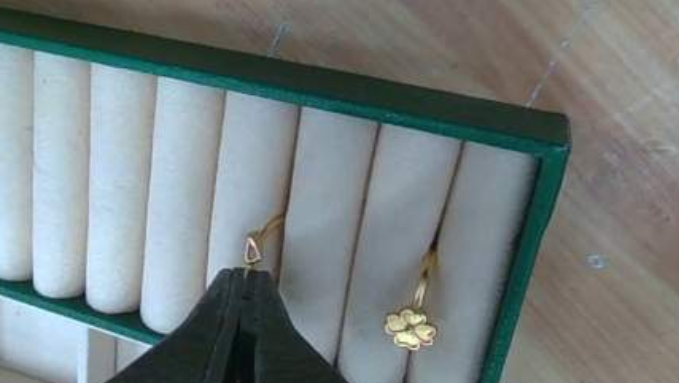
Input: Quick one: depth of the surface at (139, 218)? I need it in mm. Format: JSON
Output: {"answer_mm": 157}
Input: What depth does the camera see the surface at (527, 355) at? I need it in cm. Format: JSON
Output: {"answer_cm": 16.1}
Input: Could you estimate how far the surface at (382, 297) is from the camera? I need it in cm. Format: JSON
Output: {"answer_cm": 14.5}
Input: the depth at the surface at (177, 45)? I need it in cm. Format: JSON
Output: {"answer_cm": 15.4}
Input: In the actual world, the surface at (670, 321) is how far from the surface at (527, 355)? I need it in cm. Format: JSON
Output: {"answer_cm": 3.0}
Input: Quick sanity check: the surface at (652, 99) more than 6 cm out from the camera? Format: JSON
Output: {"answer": true}
